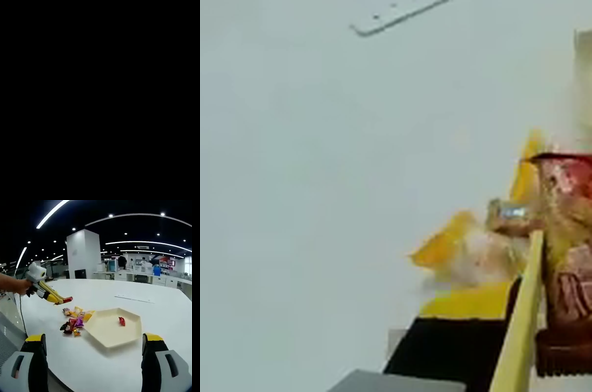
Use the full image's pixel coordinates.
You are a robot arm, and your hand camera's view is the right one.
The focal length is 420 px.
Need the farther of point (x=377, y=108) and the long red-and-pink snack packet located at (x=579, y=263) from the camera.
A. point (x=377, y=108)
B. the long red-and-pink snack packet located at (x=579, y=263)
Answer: A. point (x=377, y=108)
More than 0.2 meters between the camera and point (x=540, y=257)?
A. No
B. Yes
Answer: A. No
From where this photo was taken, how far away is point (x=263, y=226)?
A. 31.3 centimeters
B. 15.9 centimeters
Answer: A. 31.3 centimeters
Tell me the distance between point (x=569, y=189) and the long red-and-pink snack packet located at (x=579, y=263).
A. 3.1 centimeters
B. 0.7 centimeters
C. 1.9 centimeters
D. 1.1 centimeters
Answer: A. 3.1 centimeters
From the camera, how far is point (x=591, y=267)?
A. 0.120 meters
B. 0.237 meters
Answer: A. 0.120 meters
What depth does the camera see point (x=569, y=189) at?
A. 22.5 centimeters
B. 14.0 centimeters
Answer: B. 14.0 centimeters
